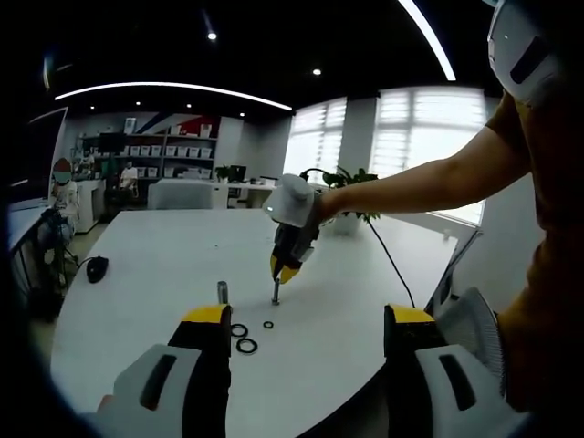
distance the surface at 344,115 to the surface at 366,153 - 0.94 meters
the surface at 201,234 camera range - 0.69 meters
measured distance the surface at 201,234 to the surface at 416,107 - 2.92 meters
the surface at 320,195 range from camera - 0.33 meters
range to the surface at 366,153 - 2.71 meters
